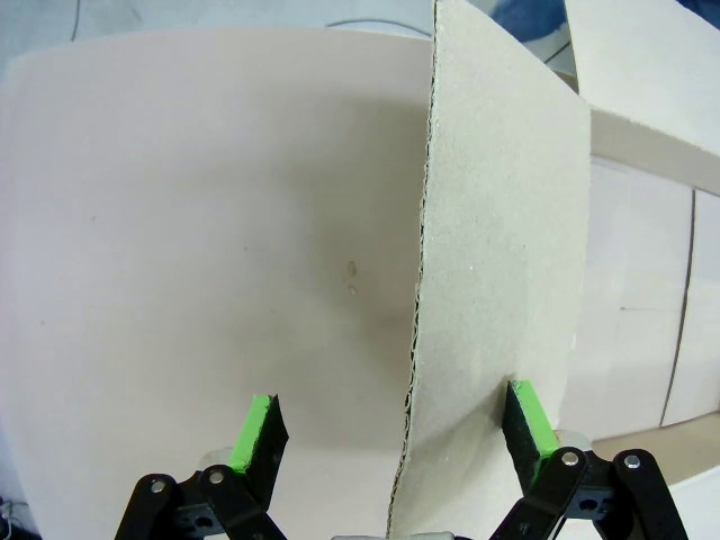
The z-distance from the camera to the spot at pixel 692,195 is 0.302 m.
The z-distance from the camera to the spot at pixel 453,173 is 0.106 m.
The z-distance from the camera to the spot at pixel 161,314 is 0.263 m.
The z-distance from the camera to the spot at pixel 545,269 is 0.142 m.
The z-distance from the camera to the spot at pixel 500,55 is 0.115 m.
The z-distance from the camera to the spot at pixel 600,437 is 0.314 m.
